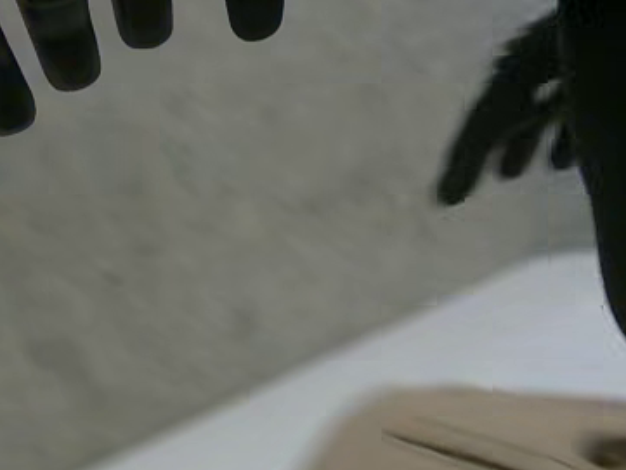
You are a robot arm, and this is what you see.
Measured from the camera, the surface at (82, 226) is 58.6 cm away.
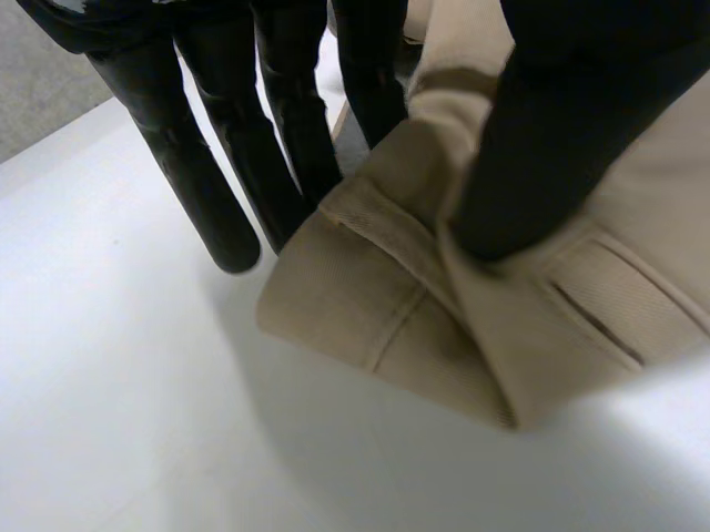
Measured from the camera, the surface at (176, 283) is 18.8 cm away.
